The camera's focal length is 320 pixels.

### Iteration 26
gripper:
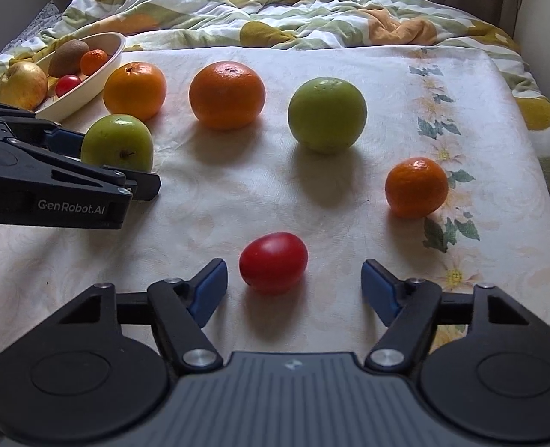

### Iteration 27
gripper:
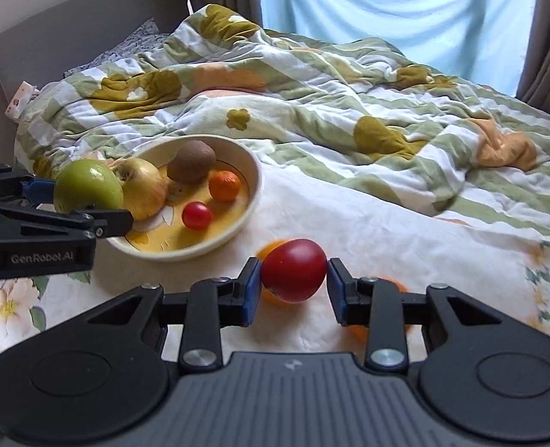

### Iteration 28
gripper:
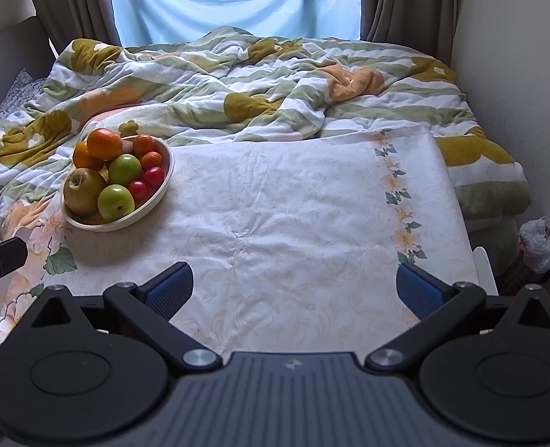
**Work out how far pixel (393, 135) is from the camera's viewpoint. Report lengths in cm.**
Approximately 48.6 centimetres.

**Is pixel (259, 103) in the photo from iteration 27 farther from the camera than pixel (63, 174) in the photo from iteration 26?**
Yep.

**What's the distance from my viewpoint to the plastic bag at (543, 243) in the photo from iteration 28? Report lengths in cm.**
Approximately 60.1 centimetres.

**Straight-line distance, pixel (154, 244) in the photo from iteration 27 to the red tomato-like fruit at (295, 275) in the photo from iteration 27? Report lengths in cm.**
Approximately 23.5 centimetres.

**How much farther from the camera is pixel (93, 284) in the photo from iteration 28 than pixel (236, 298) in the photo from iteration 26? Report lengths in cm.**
20.0 centimetres.

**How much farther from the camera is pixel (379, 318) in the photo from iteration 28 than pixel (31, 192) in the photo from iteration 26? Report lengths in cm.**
22.0 centimetres.

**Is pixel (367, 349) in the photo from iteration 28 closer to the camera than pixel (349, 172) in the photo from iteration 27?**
Yep.

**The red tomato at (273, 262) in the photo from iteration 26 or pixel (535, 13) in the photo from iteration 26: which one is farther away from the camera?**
Pixel (535, 13) in the photo from iteration 26.

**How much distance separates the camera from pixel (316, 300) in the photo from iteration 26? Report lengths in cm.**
Approximately 15.6 centimetres.

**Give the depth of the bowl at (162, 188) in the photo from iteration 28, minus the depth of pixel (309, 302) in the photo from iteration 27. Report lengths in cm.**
13.2 centimetres.

